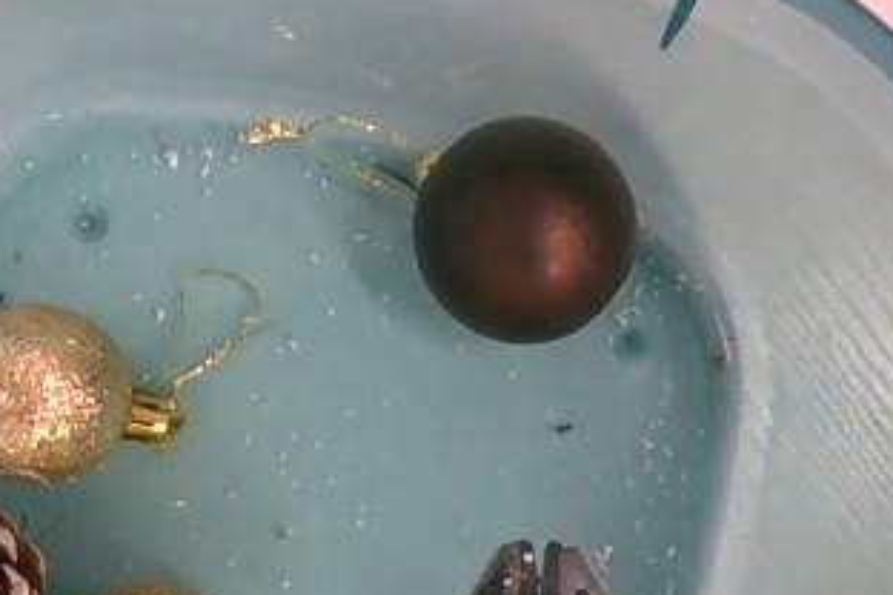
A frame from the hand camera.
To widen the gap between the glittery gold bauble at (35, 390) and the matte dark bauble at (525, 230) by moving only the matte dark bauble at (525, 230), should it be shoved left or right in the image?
right
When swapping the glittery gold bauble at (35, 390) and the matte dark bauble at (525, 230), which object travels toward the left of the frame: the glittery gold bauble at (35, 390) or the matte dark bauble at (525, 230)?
the matte dark bauble
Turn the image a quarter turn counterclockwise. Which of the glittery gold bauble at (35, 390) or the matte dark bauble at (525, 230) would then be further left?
the matte dark bauble
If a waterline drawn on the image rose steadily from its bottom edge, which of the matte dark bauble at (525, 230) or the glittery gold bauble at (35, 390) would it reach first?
the glittery gold bauble
